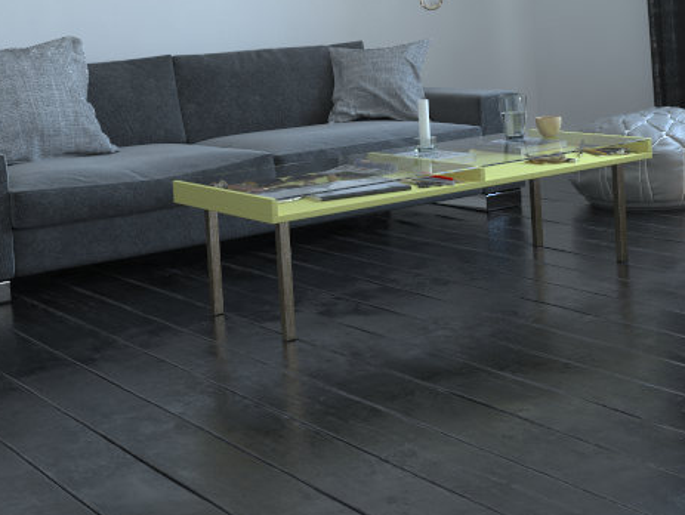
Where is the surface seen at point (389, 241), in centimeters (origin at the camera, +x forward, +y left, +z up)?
(490, -18, 6)

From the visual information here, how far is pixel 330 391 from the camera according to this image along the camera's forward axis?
3.15m

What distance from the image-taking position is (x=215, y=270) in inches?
155

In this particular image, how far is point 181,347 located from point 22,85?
1.59 m

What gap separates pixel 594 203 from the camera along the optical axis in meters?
5.29

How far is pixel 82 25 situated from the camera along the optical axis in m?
5.54

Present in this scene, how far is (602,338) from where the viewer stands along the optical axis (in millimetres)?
3405

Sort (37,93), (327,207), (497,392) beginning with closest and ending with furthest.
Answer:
(497,392), (327,207), (37,93)

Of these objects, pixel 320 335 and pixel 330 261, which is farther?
pixel 330 261

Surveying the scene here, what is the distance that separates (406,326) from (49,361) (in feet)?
3.11

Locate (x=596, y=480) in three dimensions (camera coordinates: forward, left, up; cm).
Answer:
(247, -47, -40)

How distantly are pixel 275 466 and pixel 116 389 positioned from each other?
29.4 inches

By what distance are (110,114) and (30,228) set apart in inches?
37.3

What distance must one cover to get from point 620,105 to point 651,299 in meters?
2.81

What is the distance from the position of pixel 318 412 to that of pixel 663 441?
777mm

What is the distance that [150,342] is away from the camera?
3.72 m

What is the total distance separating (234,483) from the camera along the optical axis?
2.62 metres

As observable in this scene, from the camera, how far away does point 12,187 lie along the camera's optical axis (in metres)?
4.35

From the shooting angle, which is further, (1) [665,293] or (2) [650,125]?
(2) [650,125]

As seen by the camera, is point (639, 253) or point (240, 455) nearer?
point (240, 455)

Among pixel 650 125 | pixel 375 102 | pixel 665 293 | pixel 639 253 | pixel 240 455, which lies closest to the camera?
pixel 240 455

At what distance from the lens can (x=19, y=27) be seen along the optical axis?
5401mm

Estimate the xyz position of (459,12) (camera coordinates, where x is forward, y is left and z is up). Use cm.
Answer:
(657, -59, 124)
